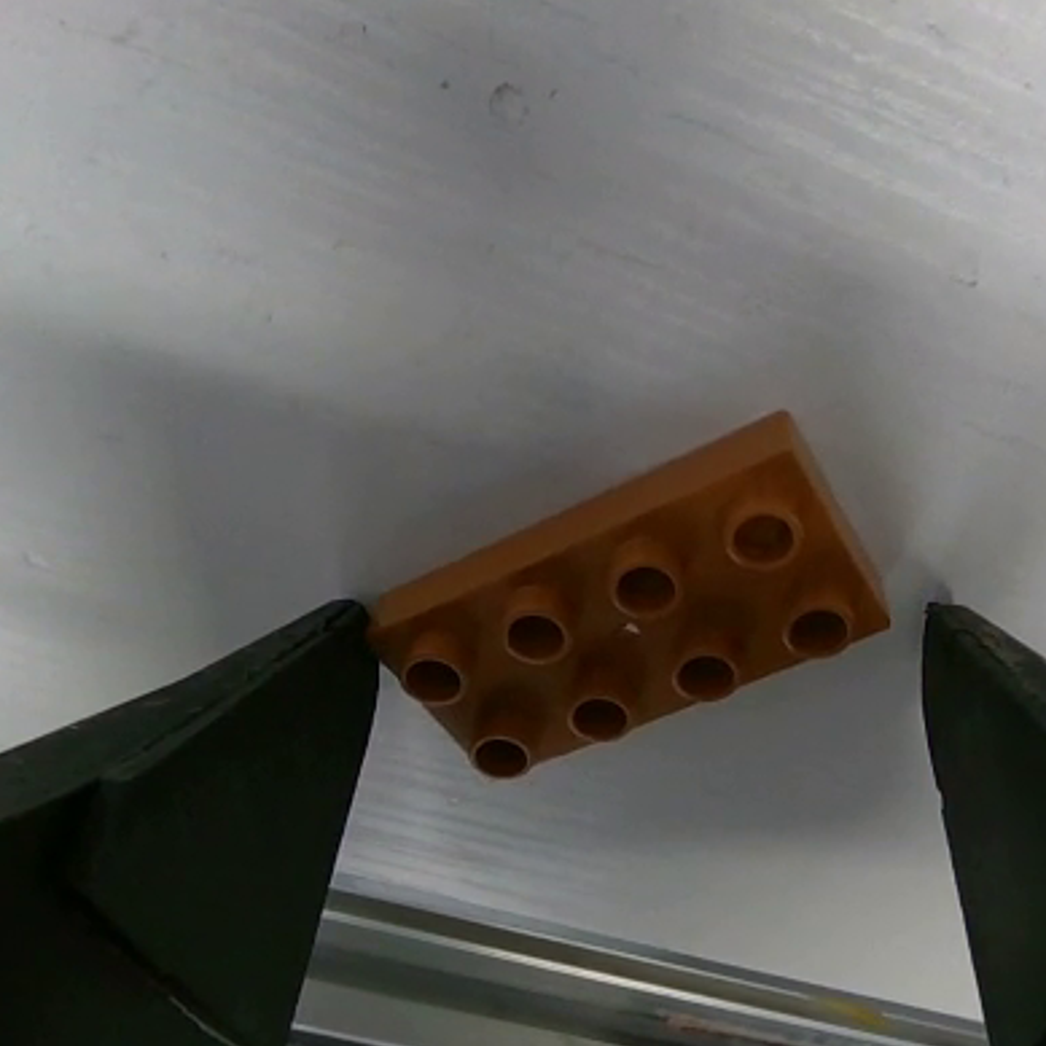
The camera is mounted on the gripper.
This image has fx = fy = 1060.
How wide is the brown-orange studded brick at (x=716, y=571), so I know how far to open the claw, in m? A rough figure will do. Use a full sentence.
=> A gripper closing on the brown-orange studded brick at (x=716, y=571) needs an opening of about 0.03 m.
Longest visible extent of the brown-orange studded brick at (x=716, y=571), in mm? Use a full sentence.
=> The estimate for the length of the brown-orange studded brick at (x=716, y=571) is 61 mm.
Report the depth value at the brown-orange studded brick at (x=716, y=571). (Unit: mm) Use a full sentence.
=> From where the picture was taken, the brown-orange studded brick at (x=716, y=571) is about 133 mm away.
